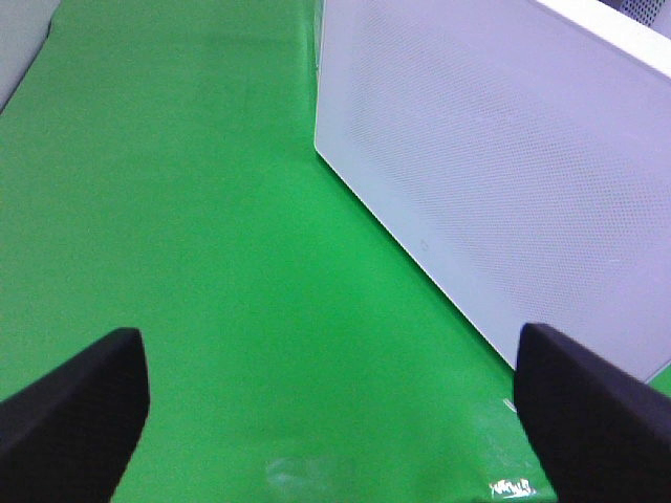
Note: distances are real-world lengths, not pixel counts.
the spot at (492, 234) ↔ the spot at (356, 43) distance	0.186 meters.
z offset the spot at (356, 43) from the spot at (620, 472)	0.332 meters.
dist the spot at (655, 320) to the spot at (59, 250)	0.447 meters.
more remote of the spot at (34, 420) and the spot at (492, 234)	The spot at (492, 234).
closer to viewer the spot at (59, 250) vs the spot at (655, 320)	The spot at (655, 320).
